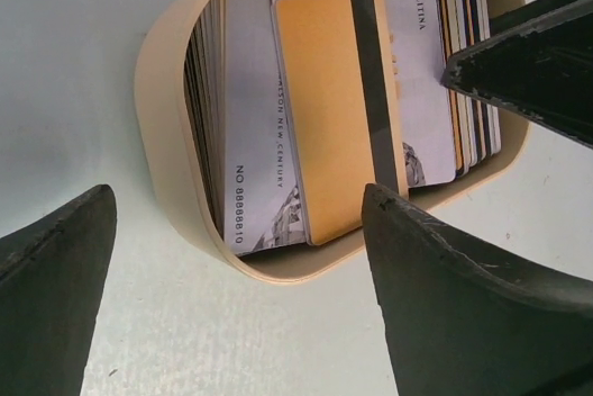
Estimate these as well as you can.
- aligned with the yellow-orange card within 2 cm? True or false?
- False
